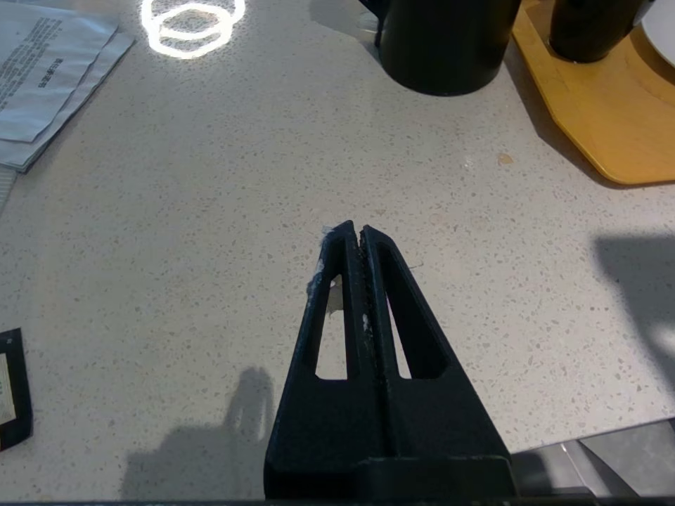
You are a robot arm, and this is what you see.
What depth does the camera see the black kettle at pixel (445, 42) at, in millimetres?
It's about 430 mm away.
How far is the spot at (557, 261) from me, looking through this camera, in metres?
That's 0.387 m.
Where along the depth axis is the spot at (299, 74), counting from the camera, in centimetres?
It's roughly 49.2 cm from the lens.
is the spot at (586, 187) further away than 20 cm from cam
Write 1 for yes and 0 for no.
1
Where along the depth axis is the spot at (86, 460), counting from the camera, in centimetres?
I'd estimate 30.0 cm.
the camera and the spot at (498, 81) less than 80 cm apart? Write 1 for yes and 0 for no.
1
